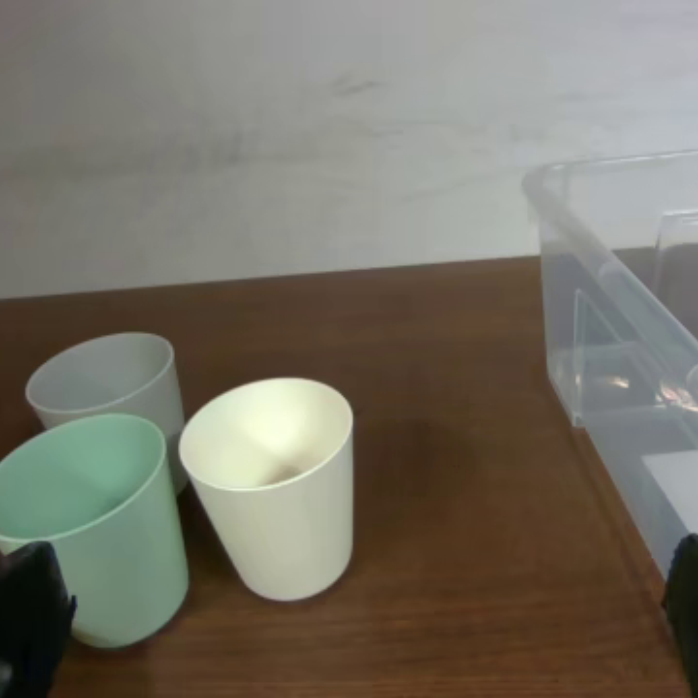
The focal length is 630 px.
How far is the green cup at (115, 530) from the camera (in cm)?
28.9
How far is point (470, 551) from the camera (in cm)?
31.4
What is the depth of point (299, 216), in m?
0.606
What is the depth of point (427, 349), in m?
0.485
